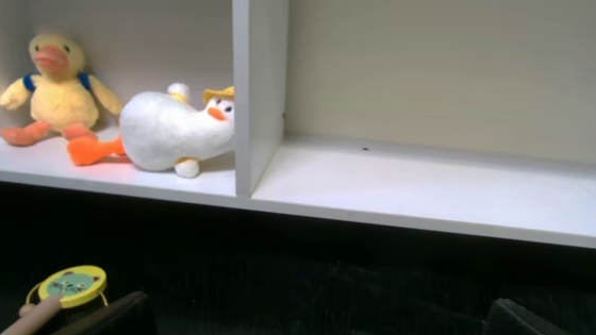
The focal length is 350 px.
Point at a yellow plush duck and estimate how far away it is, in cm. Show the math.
Location: (61, 86)
Edge pixels: (50, 35), (63, 135)
Apparent size = sqrt((63 - 50)^2 + (135 - 35)^2) = 101 px
Real size: about 11.2 cm
Depth = focal length * real size / apparent size = 350 * 11.2 / 101 = 38.8 cm
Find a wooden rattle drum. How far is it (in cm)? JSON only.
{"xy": [75, 285], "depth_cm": 29.8}
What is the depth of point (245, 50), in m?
0.254
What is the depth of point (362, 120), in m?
0.478
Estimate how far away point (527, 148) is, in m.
0.484
